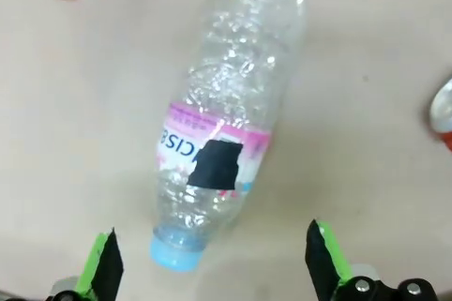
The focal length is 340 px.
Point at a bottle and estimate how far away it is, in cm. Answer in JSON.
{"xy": [223, 121], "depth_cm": 15.8}
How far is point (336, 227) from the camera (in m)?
0.210
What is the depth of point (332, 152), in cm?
20.3
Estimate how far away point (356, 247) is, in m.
0.210
